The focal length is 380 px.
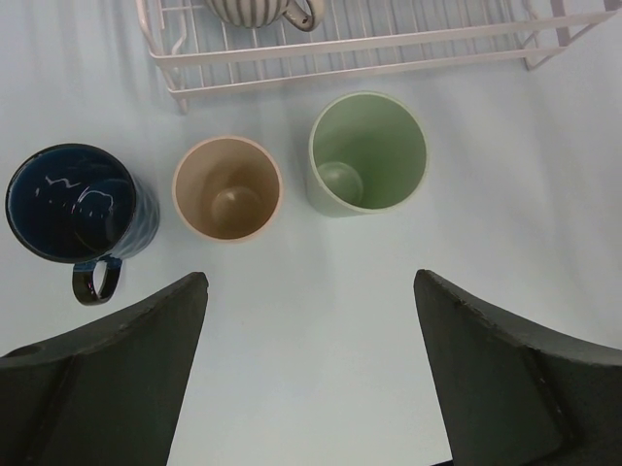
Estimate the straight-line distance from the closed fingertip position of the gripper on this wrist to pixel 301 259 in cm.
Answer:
22.6

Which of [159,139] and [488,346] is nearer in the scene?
[488,346]

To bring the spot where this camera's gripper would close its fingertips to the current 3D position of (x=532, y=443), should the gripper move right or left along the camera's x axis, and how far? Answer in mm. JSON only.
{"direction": "right", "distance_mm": 44}

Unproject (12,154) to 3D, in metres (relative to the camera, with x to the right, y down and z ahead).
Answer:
(-0.279, -0.075, 0.347)

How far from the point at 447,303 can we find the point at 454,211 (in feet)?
1.02

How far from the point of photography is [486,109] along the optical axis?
418 millimetres

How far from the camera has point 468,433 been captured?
0.10 meters

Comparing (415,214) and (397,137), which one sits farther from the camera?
(415,214)

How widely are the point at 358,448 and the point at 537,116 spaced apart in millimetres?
405

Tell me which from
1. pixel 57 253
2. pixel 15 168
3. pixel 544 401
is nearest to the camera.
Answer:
pixel 544 401

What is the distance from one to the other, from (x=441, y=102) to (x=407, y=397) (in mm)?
312

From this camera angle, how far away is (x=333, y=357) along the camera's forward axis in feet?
1.22

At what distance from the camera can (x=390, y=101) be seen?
271 mm

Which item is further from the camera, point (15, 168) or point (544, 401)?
point (15, 168)

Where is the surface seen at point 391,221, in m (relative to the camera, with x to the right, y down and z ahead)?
(0.079, -0.015, 0.391)

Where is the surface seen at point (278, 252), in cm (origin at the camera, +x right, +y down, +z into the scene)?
(-3.5, 1.7, 37.3)

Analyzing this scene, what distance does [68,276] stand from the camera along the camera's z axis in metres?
0.34

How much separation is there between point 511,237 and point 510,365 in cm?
37.4

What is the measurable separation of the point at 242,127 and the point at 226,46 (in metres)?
0.08

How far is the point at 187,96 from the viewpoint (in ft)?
1.12

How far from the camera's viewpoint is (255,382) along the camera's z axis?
1.176 ft

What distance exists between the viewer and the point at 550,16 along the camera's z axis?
1.444 feet

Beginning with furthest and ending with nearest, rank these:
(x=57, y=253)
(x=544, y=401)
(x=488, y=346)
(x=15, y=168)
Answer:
(x=15, y=168) > (x=57, y=253) > (x=488, y=346) > (x=544, y=401)

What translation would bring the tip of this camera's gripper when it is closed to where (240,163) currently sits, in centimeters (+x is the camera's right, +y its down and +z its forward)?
(-6.0, -7.9, 17.0)

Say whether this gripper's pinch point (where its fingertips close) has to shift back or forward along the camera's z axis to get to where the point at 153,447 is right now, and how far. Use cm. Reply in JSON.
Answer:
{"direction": "back", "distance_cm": 4.9}

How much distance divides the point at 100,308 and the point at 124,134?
0.17 meters

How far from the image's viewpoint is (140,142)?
364 millimetres
